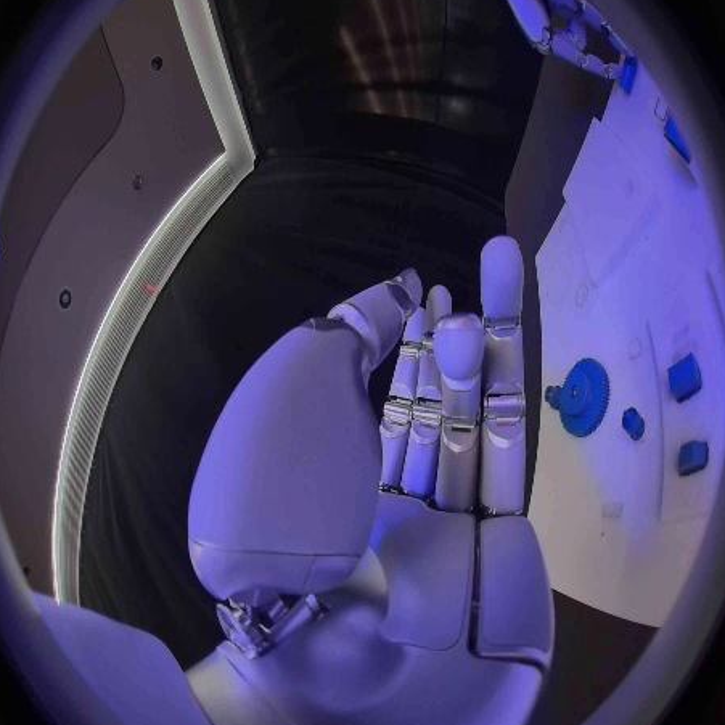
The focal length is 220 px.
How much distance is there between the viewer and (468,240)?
2.520 feet

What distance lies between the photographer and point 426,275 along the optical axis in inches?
29.37

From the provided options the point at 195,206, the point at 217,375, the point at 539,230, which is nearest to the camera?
the point at 539,230

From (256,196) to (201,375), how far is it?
0.936m

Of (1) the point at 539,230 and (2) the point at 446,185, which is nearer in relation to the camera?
(1) the point at 539,230

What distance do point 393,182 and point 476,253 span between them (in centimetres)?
50.7

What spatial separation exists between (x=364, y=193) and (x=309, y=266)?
41.4 centimetres

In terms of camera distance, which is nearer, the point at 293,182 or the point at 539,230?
the point at 539,230

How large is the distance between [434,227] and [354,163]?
0.611 m

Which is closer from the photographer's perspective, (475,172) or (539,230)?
(539,230)

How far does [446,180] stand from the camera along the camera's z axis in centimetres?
89.4

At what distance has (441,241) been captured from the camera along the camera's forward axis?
78.3 cm

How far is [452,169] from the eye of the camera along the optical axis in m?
0.853

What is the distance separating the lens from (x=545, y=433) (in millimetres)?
204

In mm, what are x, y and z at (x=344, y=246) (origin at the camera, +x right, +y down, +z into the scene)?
(-71, -381, 847)

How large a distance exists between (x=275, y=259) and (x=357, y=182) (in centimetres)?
52.3

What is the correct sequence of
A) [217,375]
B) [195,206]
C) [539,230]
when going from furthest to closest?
[195,206], [217,375], [539,230]

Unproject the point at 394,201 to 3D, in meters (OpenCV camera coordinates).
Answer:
(0.148, -0.585, 0.886)

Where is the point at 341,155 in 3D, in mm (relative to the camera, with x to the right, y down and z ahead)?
(-118, -981, 1064)

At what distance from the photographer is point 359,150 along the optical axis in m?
0.999

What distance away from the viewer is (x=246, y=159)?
1219 millimetres

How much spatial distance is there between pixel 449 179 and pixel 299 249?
0.786 metres

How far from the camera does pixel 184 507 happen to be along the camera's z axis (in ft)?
1.966
